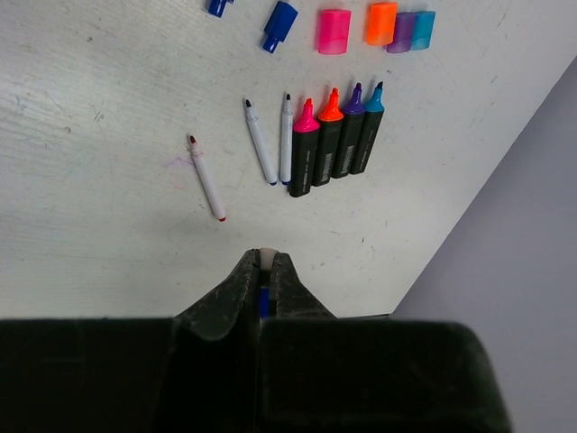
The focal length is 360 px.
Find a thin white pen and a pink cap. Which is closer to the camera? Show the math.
Thin white pen: at (263, 152), depth ≈ 30.9 cm
Pink cap: at (334, 20), depth ≈ 27.1 cm
Depths: 27.1 < 30.9
Closer to the camera: pink cap
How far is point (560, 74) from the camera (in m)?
0.59
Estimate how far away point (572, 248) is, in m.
0.59
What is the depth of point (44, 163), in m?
0.22
